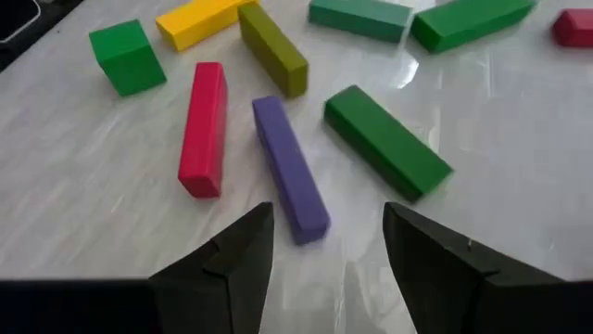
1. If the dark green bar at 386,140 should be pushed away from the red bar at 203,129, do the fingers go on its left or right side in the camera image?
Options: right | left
left
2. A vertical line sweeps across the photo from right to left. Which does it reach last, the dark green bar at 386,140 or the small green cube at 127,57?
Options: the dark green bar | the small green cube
the small green cube
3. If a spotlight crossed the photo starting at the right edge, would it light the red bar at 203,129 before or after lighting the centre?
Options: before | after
after
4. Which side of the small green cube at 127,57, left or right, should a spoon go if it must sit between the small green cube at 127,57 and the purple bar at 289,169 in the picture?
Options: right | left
right
